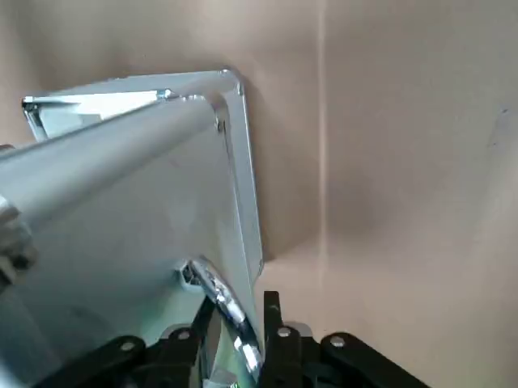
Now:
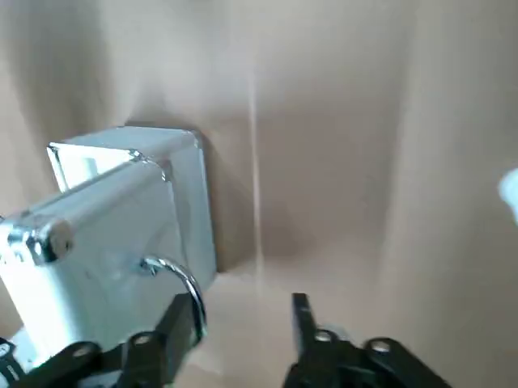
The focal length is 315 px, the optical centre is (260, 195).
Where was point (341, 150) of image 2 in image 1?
[461, 75]
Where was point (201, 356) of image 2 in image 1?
hidden
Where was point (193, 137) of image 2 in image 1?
[234, 78]
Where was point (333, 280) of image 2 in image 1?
[427, 257]
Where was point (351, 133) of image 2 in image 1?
[481, 46]
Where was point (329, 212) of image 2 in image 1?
[430, 169]
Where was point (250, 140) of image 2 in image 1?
[316, 76]
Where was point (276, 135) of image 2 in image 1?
[357, 64]
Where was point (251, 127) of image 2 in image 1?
[317, 56]
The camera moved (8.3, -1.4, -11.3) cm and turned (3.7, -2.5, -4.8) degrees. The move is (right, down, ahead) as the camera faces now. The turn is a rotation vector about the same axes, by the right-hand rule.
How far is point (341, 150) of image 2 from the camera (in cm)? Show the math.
In image 1: (461, 75)
Lens distortion: small
Corrected for the turn = (461, 75) rotated by (-3.7, 2.5, 4.8) degrees = (485, 112)
Disparity in x = 485 - 341 = 144 px
Pixels from centre = 485 - 260 = 225 px
Depth = (focal length * move right - pixels from centre * move ahead) / disparity = (315 * 8.3 - 225 * (-11.3)) / 144 = (2614.5 - (-2542.5)) / 144 = 5157 / 144 = 35.8 cm
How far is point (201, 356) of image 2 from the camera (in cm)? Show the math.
In image 1: hidden, so can't triangulate
Estimated depth ~ 63.7 cm
